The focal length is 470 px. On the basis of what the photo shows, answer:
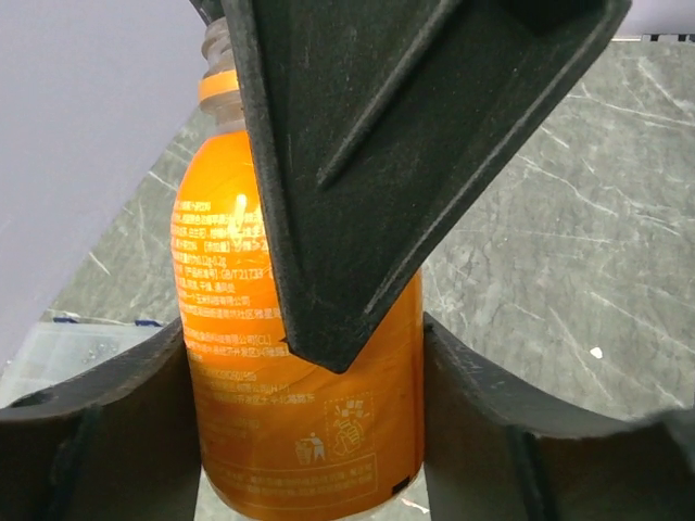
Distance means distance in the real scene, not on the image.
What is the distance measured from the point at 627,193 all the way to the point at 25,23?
689 millimetres

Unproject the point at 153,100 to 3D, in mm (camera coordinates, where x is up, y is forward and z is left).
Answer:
(241, 698, 292)

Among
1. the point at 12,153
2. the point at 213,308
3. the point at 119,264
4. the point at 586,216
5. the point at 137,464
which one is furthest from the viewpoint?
the point at 119,264

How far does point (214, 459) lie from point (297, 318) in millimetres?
44

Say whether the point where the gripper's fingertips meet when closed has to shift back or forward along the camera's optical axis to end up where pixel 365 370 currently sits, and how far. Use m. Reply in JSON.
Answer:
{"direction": "back", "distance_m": 0.049}

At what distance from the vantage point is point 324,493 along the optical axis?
0.100m

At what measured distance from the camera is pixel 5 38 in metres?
0.514

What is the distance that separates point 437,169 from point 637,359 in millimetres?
398

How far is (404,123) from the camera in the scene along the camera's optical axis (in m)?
0.082

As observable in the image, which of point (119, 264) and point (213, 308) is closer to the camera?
point (213, 308)

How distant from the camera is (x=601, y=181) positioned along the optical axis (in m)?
0.497

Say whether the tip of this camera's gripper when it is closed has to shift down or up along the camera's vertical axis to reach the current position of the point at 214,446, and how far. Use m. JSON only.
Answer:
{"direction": "down", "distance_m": 0.024}

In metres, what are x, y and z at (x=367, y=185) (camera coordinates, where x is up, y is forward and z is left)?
(0.014, 0.084, -0.004)

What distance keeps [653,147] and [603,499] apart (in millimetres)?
568

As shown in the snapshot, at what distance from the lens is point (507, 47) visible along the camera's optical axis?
0.081 meters

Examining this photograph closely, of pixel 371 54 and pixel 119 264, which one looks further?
pixel 119 264

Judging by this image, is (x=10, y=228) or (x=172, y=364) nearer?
(x=172, y=364)

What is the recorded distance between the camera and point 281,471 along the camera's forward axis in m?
0.100

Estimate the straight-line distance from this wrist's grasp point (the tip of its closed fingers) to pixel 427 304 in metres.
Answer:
0.337

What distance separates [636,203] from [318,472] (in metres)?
0.488

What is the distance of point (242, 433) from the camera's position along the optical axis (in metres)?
0.100

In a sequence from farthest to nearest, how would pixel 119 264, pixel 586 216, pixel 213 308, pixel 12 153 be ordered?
pixel 119 264, pixel 12 153, pixel 586 216, pixel 213 308

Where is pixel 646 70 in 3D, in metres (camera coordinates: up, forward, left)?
(0.228, 0.563, -0.358)

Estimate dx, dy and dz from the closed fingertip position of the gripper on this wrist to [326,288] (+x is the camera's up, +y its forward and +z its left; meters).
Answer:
(0.013, -0.061, -0.005)

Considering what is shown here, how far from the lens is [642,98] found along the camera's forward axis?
54.3 centimetres

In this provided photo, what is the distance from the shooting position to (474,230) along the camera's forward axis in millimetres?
505

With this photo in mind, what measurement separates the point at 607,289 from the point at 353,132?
430mm
